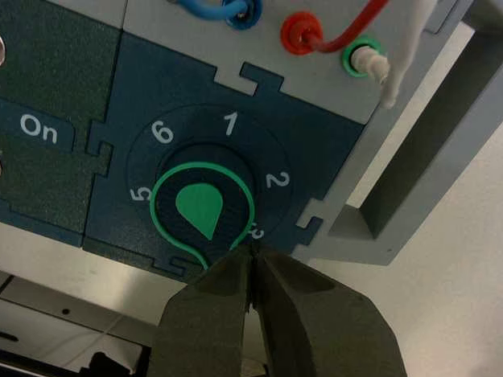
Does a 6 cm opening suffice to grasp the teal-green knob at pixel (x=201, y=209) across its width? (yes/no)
Yes.
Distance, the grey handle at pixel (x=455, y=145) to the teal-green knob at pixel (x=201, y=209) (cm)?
About 10.2 cm.
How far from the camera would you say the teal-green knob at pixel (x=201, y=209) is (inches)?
About 5.2 in.
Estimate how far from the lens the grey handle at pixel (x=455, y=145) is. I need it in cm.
About 13.3 cm.
